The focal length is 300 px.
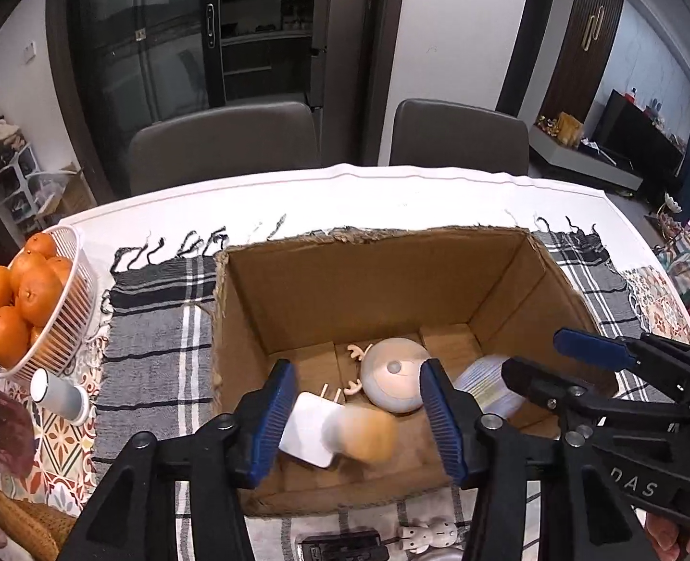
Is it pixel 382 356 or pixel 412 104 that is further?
pixel 412 104

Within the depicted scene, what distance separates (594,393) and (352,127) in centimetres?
162.2

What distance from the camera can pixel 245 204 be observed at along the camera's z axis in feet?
1.408

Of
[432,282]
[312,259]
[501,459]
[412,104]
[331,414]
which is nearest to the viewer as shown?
[501,459]

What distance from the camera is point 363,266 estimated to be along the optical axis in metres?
0.202

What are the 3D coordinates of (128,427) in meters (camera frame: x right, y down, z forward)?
(-0.227, 0.148, 0.216)

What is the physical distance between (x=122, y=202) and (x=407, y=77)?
46.52 inches

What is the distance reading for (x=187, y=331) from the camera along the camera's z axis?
0.959ft

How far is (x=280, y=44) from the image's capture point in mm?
2178

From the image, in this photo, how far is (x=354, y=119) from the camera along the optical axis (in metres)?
1.409

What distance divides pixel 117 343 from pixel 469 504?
418mm

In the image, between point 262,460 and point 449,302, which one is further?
point 449,302

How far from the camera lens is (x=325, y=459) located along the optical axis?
0.196m

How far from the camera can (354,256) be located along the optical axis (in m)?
0.193

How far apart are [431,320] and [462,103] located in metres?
1.356

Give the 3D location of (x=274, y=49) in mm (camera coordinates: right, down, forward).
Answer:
(-727, -2294, 2219)

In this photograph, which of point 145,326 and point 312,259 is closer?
point 312,259

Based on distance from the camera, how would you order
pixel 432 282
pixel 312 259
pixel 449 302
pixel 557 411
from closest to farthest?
pixel 557 411
pixel 312 259
pixel 432 282
pixel 449 302

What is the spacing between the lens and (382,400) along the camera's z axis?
0.237 metres

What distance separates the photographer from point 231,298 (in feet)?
0.550

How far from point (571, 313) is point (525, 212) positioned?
387mm

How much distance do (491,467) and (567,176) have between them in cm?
292.5

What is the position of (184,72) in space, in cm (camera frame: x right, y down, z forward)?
(-71.5, -92.1, 92.1)
